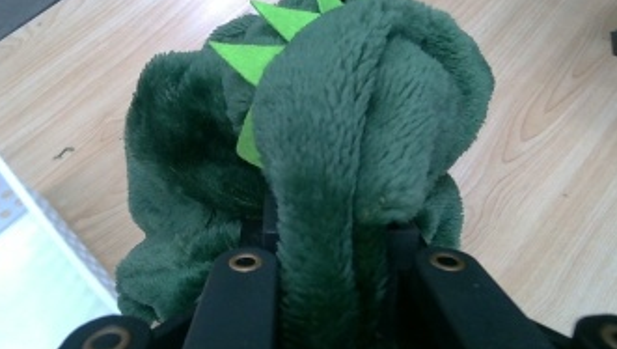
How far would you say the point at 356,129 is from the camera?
0.245 ft

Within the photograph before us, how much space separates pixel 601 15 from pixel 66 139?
1.719 ft

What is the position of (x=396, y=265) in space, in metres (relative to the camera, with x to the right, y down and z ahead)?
(0.017, 0.018, 0.080)

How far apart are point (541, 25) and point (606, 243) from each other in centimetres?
21.9

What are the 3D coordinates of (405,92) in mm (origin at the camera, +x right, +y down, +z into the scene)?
(18, -16, 78)

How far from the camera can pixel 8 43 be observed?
0.40m

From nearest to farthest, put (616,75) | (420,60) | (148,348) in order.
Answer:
1. (148,348)
2. (420,60)
3. (616,75)

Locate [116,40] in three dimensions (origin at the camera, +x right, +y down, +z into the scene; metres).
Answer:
(-0.199, -0.139, 0.405)

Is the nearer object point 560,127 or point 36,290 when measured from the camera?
point 36,290

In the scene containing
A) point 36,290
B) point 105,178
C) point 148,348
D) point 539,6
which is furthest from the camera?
point 539,6

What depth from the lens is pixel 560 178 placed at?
33.7 cm

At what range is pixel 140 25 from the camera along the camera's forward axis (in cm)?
41.3

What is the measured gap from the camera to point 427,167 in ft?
0.26

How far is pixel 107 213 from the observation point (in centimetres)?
32.6

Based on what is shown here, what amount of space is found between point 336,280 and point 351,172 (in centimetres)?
2.0

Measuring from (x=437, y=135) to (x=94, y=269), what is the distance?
0.25 meters

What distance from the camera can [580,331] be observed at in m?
0.06

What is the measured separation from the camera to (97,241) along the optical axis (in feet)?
1.04

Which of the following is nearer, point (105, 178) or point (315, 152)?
point (315, 152)

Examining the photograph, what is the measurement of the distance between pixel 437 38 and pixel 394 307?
0.06 metres

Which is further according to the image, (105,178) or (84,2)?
(84,2)

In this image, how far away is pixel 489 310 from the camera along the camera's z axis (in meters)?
0.06
